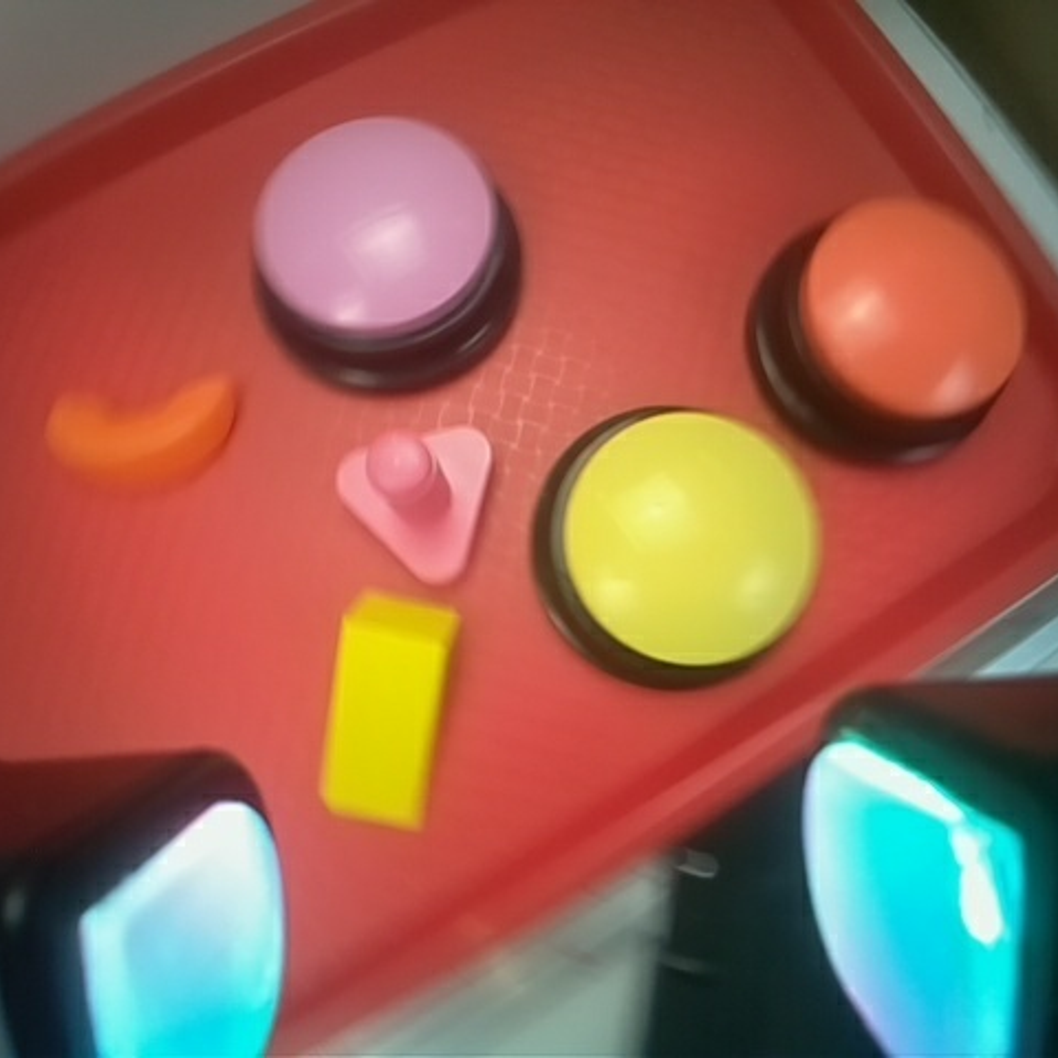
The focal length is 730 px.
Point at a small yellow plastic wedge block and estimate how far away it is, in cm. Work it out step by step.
Pixel: (397, 644)
Edge pixels: (365, 818), (405, 599)
Span in the image = √((405 − 365)² + (818 − 599)²) = 223 px
Actual span ≈ 6.4 cm
Depth = focal length × actual span / span in the image = 730 × 6.4 / 223 = 21.0 cm
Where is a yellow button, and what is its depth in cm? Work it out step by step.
Pixel: (691, 530)
Edge pixels: (563, 538), (818, 538)
Span in the image = 818 − 563 = 255 px
Actual span ≈ 7.0 cm
Depth = focal length × actual span / span in the image = 730 × 7.0 / 255 = 20.0 cm
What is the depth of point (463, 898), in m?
0.209
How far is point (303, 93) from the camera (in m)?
0.255
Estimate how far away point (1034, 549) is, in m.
0.228
